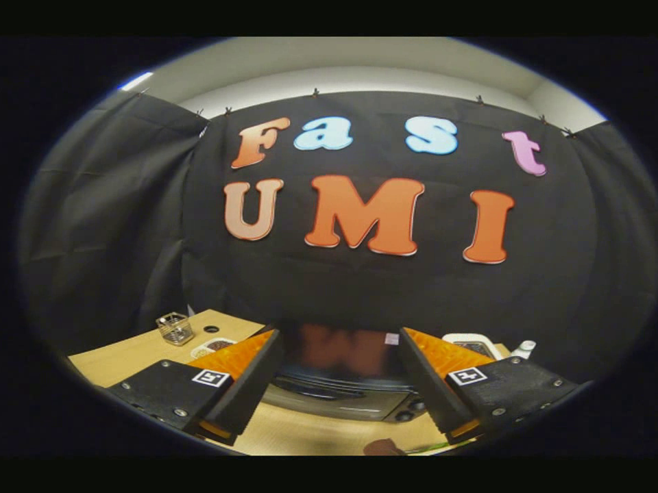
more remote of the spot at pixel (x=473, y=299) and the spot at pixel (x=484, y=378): the spot at pixel (x=473, y=299)
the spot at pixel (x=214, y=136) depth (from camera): 95.4 cm
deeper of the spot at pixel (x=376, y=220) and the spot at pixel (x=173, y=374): the spot at pixel (x=376, y=220)
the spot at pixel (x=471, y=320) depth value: 58.7 cm
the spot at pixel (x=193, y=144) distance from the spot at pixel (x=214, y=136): 17.9 cm
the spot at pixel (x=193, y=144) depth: 100.3 cm
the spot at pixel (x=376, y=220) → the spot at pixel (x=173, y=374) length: 67.4 cm
